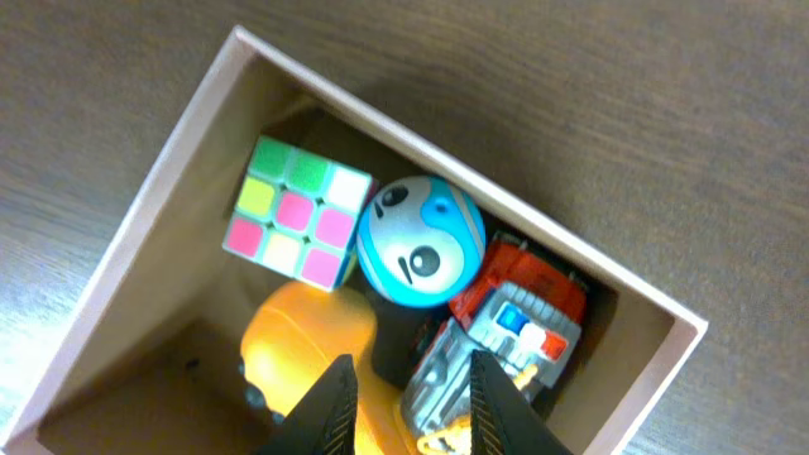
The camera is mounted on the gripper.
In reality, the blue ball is 57 mm wide.
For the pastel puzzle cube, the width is 58 mm.
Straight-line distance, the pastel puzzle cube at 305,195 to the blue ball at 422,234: 58 mm.
